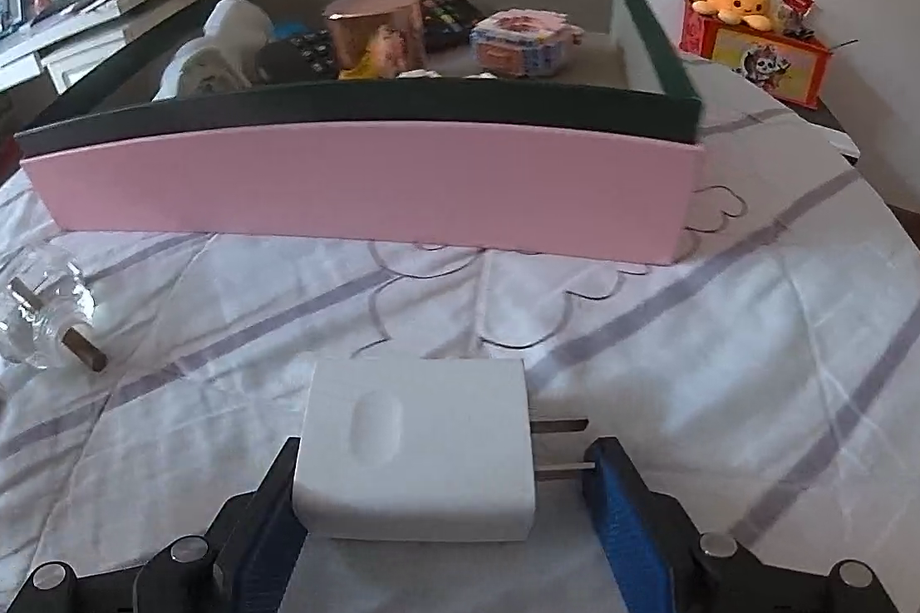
Can I get the width of the white charger?
Something like 0.048m.
